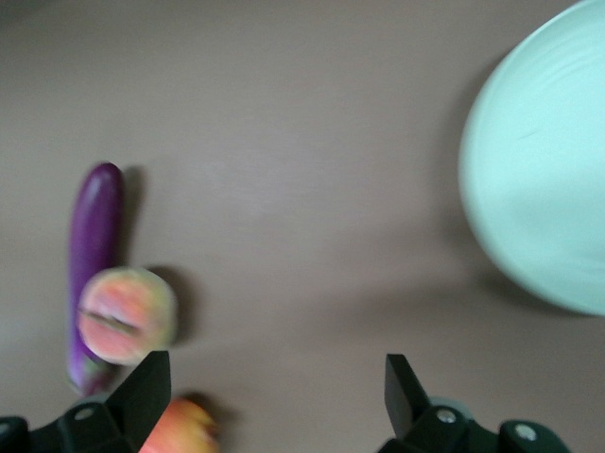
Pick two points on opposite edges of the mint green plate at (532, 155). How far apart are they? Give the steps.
Physical span ≈ 19.1 cm
Opposite edges: (532, 34), (532, 291)
Apparent span = 291 - 34 = 257 px
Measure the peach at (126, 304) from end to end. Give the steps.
Physical span ≈ 8.3 cm
Opposite edges: (126, 268), (126, 363)
Apparent span = 363 - 268 = 95 px
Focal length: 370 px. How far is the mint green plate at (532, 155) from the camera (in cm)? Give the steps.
Distance = focal length · physical span / apparent span = 370 · 19.1 / 257 = 27.5 cm
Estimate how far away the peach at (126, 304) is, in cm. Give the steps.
Distance = focal length · physical span / apparent span = 370 · 8.3 / 95 = 32.3 cm
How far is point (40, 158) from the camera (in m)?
0.375
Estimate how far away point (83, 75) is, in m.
0.357
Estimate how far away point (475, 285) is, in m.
0.303
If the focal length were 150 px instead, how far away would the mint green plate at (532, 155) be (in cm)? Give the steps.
Distance = focal length · physical span / apparent span = 150 · 19.1 / 257 = 11.1 cm
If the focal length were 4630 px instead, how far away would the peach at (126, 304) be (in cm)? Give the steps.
Distance = focal length · physical span / apparent span = 4630 · 8.3 / 95 = 404.5 cm
